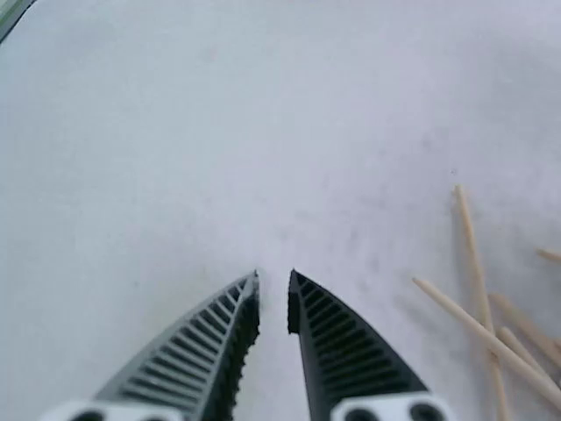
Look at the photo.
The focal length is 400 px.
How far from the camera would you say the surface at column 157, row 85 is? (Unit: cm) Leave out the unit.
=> 30.1
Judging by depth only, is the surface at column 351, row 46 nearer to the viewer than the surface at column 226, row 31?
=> Yes
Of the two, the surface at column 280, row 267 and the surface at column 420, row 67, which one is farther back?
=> surface at column 420, row 67
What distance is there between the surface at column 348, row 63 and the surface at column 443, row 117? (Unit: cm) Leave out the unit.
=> 7.3
